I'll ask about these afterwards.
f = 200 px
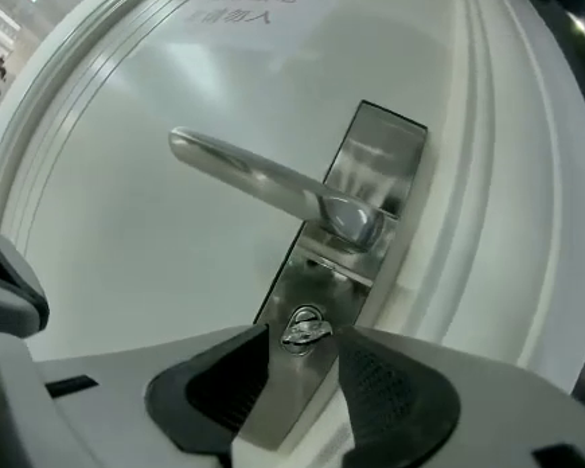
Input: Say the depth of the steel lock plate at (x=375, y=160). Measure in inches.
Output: About 6.0 inches.
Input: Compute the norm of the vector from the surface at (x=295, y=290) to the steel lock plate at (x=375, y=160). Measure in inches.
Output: Somewhere around 4.8 inches.
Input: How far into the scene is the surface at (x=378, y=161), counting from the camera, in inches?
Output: 6.0 inches.
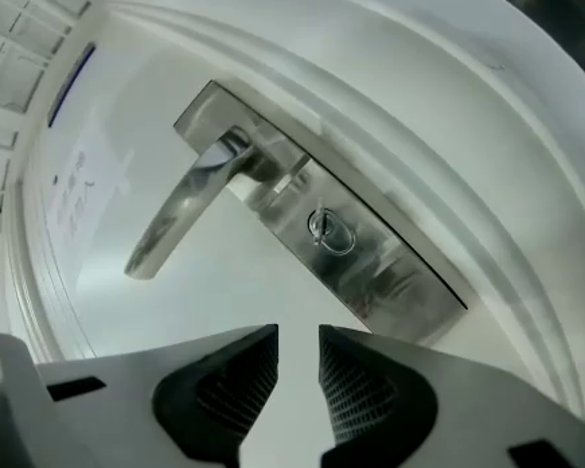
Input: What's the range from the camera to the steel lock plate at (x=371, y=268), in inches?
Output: Roughly 5.6 inches from the viewpoint.
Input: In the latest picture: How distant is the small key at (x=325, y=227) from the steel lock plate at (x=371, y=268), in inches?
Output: Looks like 1.8 inches.
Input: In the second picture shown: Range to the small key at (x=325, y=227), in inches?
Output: 5.9 inches.
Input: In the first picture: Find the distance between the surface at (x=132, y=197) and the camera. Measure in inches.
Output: I'd estimate 7.2 inches.
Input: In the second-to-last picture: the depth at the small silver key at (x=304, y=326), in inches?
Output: Maybe 5.5 inches.
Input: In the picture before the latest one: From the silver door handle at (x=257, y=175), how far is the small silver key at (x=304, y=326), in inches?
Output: 4.2 inches
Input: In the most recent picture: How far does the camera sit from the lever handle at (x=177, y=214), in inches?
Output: Approximately 4.6 inches.
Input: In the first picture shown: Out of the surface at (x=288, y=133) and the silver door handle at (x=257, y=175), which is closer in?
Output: the silver door handle at (x=257, y=175)
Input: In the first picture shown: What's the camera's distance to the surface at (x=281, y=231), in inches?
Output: Depth: 6.4 inches.
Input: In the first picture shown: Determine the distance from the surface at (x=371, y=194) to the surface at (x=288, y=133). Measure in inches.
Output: About 3.6 inches apart.
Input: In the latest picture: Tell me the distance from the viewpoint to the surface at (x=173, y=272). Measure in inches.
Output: Its depth is about 7.9 inches.
